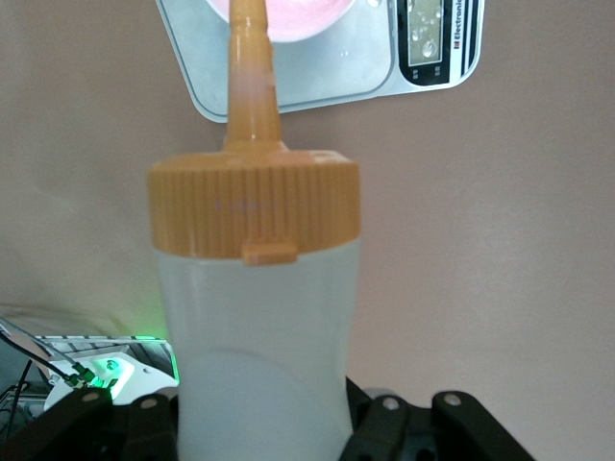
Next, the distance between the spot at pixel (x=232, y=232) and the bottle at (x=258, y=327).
Around 0.021 m, point to point.
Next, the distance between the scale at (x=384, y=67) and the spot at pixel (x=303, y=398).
Around 0.214 m, point to point.
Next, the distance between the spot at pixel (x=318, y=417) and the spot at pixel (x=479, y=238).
Around 0.299 m, point to point.
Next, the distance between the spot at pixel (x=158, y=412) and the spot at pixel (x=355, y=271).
Around 0.286 m, point to point.
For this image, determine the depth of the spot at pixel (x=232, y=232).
It's about 0.072 m away.
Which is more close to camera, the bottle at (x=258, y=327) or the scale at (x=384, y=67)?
That's the bottle.
